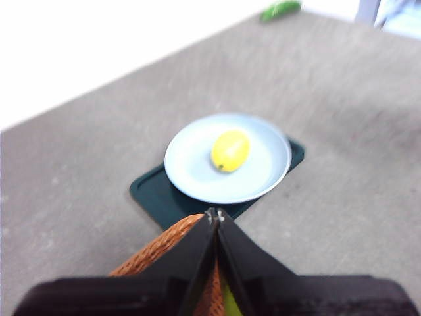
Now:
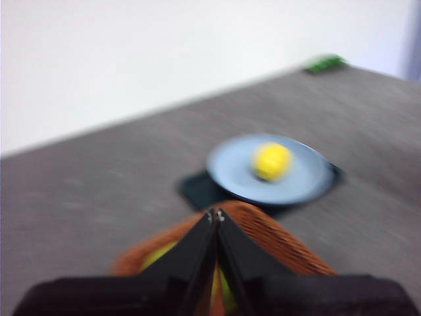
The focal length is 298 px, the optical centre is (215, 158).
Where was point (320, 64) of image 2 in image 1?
[273, 10]
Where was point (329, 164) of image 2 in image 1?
[288, 139]
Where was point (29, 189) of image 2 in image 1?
out of view
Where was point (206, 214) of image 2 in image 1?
on the gripper
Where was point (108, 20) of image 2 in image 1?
out of view
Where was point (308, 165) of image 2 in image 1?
[267, 145]
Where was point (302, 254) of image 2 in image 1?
hidden
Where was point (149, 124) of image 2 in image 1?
[88, 108]
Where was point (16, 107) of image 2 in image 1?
out of view
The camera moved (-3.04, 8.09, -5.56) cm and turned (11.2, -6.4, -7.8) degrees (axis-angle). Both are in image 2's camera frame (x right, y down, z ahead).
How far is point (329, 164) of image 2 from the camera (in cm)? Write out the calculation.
In image 1: (288, 139)
Lens distortion: small
With the camera's turn undone = (288, 139) rotated by (-11.2, 6.4, 7.8) degrees = (323, 211)
Disparity in y = 211 - 164 = 47 px
Pixels from centre = 211 - 158 = 53 px
Depth = (focal length * move down - pixels from centre * move ahead) / disparity = (298 * 8.09 - 53 * (-5.56)) / 47 = (2410.82 - (-294.68)) / 47 = 2705.5 / 47 = 57.6 cm
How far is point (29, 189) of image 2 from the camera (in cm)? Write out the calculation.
In image 1: out of view, so can't triangulate
Estimated depth ~ 56.9 cm
